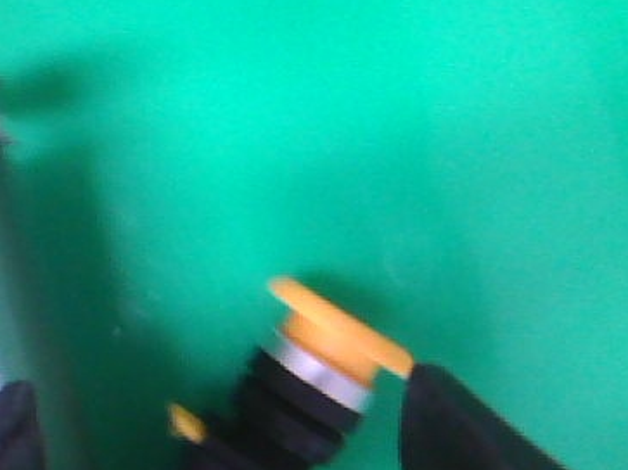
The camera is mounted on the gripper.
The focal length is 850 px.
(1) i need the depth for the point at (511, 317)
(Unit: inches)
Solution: Around 9.1 in.
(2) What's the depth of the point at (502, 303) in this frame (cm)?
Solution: Roughly 23.1 cm.
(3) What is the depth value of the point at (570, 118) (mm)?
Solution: 236 mm.
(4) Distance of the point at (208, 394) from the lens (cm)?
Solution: It's 21.6 cm away.
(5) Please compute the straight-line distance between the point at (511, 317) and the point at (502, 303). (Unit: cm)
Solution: 0.4 cm or so.
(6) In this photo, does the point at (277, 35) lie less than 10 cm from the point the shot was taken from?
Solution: No.
